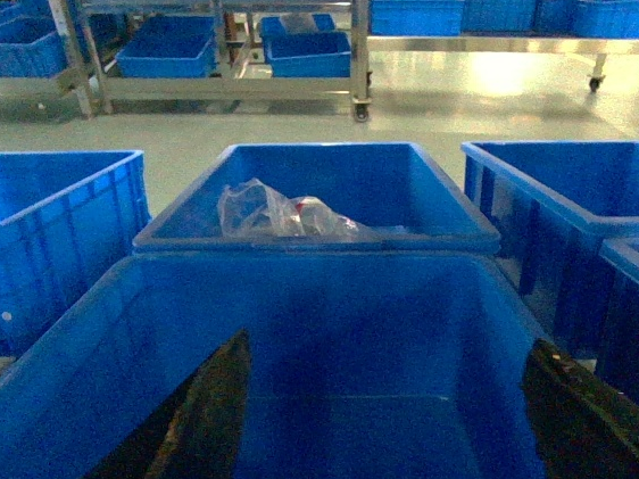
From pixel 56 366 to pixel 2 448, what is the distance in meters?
0.056

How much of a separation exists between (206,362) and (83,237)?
2.139 feet

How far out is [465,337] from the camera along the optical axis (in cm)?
40.2

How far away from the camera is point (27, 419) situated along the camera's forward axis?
26.6 centimetres

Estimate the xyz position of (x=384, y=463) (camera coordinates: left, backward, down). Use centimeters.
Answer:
(-5.7, -38.9, 19.6)

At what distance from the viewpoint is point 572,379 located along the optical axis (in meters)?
0.080

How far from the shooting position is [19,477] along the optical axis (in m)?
0.257

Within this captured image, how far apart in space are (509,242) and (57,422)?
1.887 feet

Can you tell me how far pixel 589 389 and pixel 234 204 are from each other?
0.636 m

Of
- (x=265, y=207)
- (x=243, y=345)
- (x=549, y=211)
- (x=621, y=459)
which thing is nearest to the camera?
(x=621, y=459)

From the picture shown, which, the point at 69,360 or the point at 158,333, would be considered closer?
the point at 69,360

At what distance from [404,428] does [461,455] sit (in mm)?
56

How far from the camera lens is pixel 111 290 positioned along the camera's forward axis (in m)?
0.369

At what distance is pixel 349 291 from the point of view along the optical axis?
41.7 cm

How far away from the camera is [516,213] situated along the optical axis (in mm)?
614

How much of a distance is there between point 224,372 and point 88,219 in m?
0.671

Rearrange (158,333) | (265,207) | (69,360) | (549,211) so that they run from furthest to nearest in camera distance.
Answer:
(265,207)
(549,211)
(158,333)
(69,360)

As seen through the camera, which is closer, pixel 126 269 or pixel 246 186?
pixel 126 269

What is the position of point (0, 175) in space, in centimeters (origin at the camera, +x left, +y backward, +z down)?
(59.3, -88.9, -11.8)

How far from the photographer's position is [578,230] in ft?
1.483

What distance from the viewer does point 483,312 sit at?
1.187 ft

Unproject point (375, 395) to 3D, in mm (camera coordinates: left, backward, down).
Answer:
(-57, -455, 158)

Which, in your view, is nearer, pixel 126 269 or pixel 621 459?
pixel 621 459
